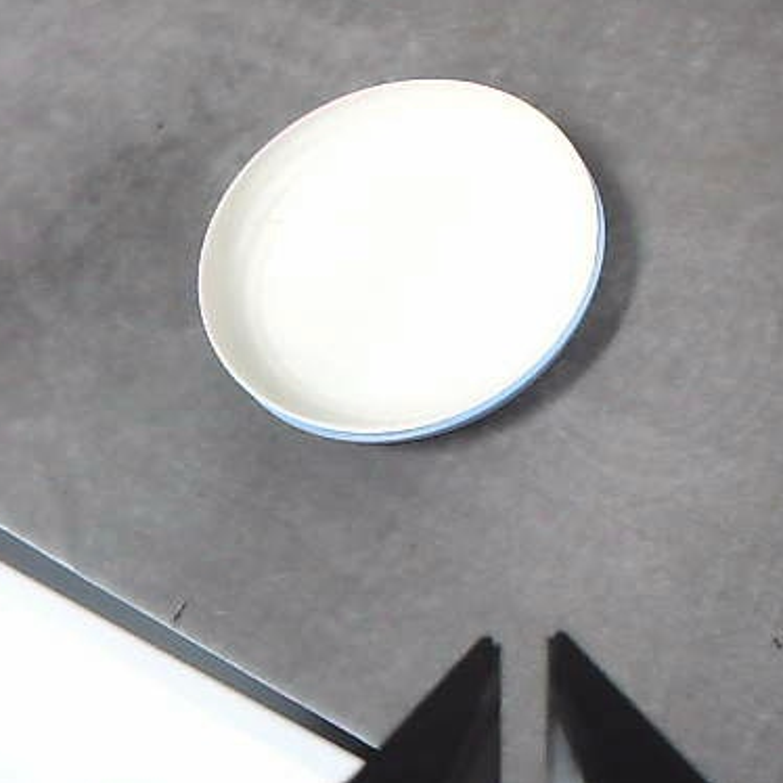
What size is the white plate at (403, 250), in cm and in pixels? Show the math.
Real size ≈ 19.9 cm
Edge pixels: (259, 401), (543, 117)
Size in pixels = sqrt((543 - 259)^2 + (401 - 117)^2) = 402 px
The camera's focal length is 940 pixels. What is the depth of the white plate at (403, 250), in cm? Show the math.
Distance = focal length * real size / size in pixels = 940 * 19.9 / 402 = 46.5 cm
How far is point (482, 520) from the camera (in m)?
0.422
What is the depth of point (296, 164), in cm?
53.0
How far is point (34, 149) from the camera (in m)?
0.608
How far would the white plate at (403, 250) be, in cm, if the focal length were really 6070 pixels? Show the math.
Distance = focal length * real size / size in pixels = 6070 * 19.9 / 402 = 300.5 cm
